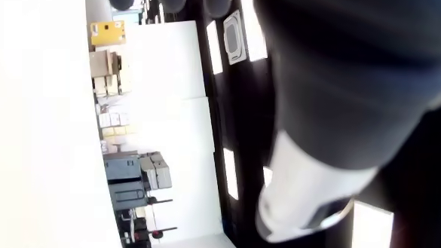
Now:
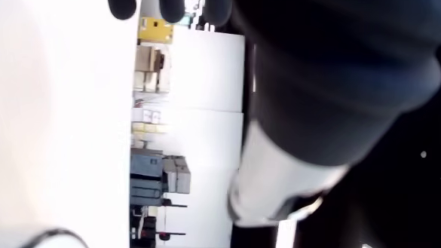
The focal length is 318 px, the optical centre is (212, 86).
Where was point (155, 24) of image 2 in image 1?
[106, 27]
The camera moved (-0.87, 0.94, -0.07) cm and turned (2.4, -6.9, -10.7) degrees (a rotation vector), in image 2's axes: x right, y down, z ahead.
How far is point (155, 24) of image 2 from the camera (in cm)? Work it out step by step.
Match in image 1: (106, 27)
Lens distortion: too large to triangulate
Depth: about 603.6 cm
